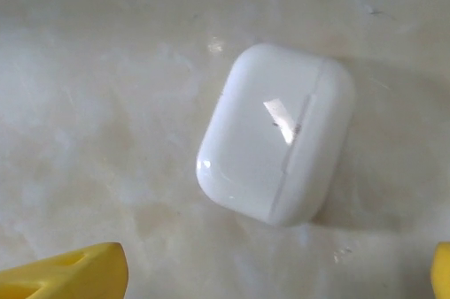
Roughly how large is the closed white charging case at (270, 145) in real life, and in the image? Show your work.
Actual span ~ 5.5 cm
Opposite edges: (248, 215), (301, 52)
Span in the image = sqrt((301 - 248)**2 + (215 - 52)**2) = 171 px
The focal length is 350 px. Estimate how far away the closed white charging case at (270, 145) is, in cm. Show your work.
Depth = focal length * actual span / span in the image = 350 * 5.5 / 171 = 11.3 cm
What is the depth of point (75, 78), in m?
0.135
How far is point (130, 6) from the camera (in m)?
0.140
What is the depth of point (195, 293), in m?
0.120
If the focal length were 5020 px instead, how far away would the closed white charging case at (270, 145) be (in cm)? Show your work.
Depth = focal length * actual span / span in the image = 5020 * 5.5 / 171 = 161.5 cm
